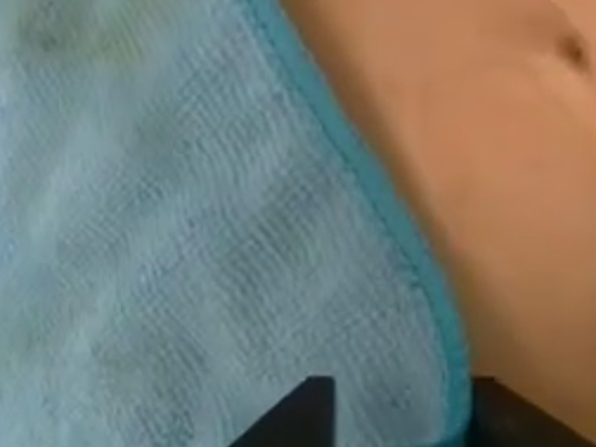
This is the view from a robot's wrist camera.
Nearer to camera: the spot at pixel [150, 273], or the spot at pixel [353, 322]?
the spot at pixel [353, 322]
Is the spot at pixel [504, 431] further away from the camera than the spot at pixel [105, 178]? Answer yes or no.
no
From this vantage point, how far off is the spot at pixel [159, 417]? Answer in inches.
~5.5 inches
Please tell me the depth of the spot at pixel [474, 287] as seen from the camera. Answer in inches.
~4.3 inches
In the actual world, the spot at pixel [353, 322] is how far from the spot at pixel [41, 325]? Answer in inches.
~3.0 inches
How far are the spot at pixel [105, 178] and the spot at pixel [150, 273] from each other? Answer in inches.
~0.8 inches
